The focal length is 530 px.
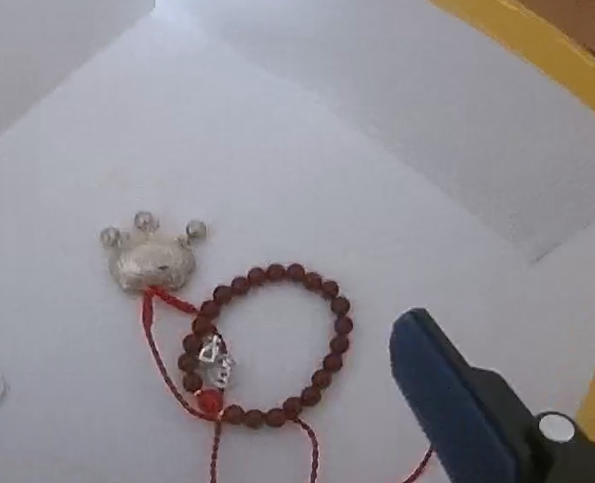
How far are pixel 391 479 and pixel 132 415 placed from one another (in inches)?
4.04

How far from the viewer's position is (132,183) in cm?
22.0

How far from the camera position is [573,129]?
15.8 cm

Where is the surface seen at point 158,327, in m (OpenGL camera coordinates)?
(-0.053, -0.034, -0.200)

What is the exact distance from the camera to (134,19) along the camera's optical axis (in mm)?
249

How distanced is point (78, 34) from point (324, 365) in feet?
0.615

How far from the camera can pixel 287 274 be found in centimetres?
21.3

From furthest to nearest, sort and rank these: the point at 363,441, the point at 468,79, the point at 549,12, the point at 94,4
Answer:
the point at 549,12, the point at 94,4, the point at 363,441, the point at 468,79

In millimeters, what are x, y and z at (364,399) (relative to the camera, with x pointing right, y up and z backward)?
(28, -62, -201)

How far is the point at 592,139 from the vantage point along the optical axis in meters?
0.156

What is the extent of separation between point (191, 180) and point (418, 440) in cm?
14.6

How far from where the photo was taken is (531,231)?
0.212 m

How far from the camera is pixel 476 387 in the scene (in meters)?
0.086

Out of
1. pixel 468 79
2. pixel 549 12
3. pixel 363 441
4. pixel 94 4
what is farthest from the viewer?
pixel 549 12

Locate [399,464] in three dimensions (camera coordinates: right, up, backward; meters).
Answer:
(0.043, -0.087, -0.192)

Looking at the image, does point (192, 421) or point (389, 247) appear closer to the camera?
point (192, 421)

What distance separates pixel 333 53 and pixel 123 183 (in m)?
0.106

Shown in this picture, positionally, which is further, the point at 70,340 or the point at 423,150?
the point at 423,150

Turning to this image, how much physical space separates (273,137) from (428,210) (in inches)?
3.06

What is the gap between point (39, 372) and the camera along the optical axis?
0.610 ft

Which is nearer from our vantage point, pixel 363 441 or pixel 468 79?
pixel 468 79

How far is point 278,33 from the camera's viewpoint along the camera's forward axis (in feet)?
0.710

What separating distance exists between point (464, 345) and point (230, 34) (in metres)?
0.177
